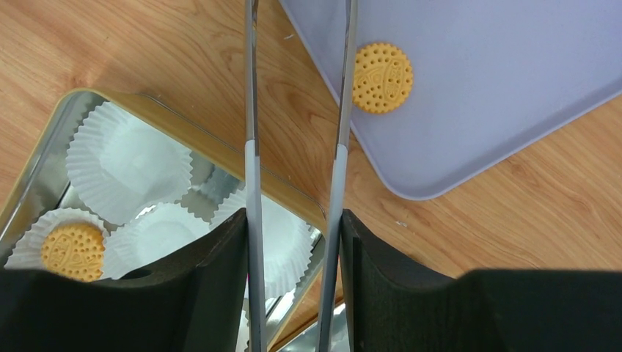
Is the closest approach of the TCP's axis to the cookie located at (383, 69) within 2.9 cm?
no
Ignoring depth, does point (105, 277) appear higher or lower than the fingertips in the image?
lower
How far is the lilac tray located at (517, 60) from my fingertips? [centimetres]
20
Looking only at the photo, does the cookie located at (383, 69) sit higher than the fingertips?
yes
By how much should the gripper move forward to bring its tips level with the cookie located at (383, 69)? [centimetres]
12
